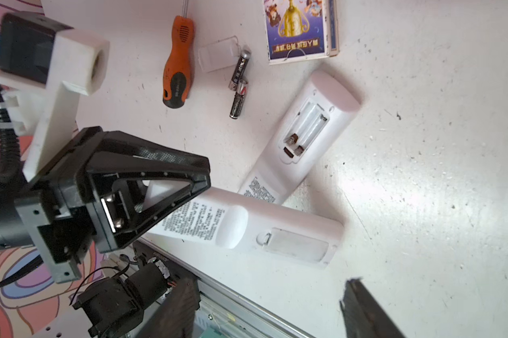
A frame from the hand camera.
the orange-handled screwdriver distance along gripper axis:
253 mm
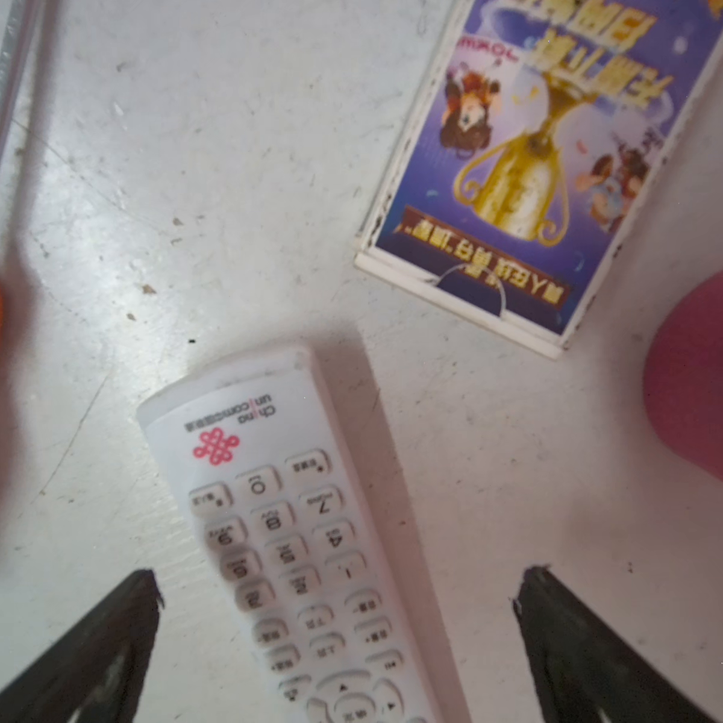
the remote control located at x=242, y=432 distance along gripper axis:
25 mm
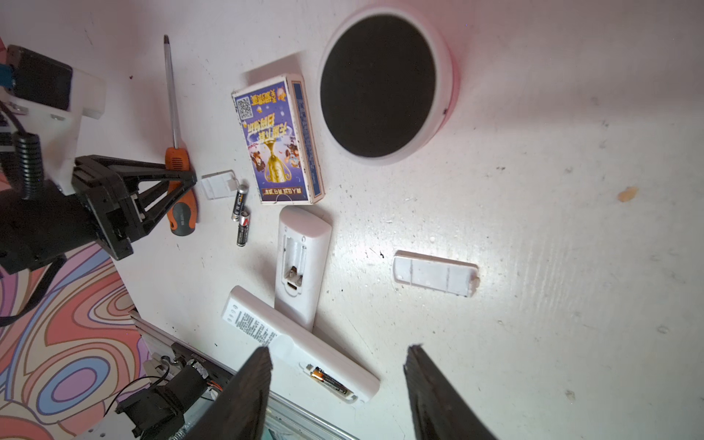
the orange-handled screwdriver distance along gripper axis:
204 mm
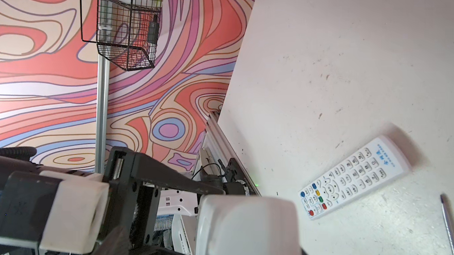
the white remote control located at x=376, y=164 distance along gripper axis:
164 mm
